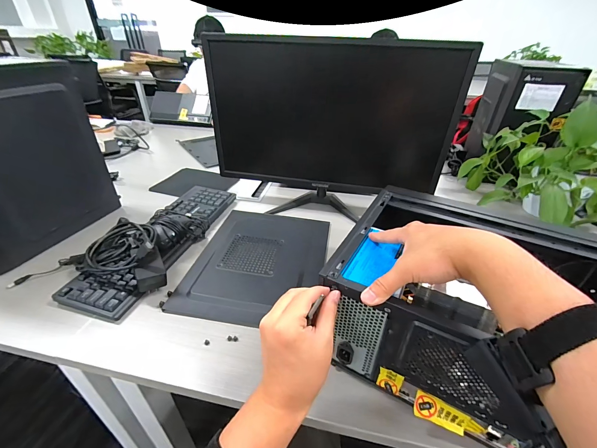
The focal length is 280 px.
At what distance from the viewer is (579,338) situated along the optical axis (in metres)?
0.17

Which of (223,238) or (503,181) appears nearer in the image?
(223,238)

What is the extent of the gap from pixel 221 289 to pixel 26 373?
118.1cm

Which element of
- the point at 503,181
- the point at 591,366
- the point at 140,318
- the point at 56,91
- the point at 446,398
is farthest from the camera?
the point at 503,181

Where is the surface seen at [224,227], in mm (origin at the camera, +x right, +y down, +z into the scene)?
(-179, 9, 682)

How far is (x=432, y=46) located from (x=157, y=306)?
28.86 inches

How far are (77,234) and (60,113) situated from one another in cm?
27.1

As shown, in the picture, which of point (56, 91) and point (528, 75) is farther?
point (528, 75)

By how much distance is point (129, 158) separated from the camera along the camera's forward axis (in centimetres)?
107.8

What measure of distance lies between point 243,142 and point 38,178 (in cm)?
44.8

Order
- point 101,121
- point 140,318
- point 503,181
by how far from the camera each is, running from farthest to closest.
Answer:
point 101,121
point 503,181
point 140,318

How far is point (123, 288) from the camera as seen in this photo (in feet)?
1.68

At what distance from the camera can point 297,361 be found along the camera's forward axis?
0.27m

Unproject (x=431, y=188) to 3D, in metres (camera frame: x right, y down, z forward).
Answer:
(0.322, -0.087, 0.685)

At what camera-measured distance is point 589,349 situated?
167 millimetres

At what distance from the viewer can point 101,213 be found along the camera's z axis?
726 mm

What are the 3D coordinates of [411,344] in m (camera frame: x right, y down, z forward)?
(0.128, 0.136, 0.320)

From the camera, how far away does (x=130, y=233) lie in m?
0.59

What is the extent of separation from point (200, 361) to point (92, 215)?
515 millimetres

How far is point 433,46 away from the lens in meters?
0.58

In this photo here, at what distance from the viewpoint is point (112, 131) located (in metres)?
1.31

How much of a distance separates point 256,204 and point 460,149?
0.82m

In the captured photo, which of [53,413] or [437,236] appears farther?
[53,413]
